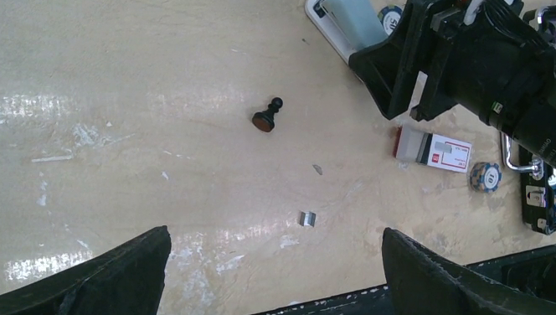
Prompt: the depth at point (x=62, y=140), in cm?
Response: 27.8 cm

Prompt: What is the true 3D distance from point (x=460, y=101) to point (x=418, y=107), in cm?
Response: 3.2 cm

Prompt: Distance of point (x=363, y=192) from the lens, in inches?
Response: 15.3 in

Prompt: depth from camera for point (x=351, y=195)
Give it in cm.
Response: 38.3 cm

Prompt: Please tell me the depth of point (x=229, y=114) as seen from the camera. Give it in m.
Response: 0.326 m

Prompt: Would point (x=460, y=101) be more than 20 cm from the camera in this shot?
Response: yes

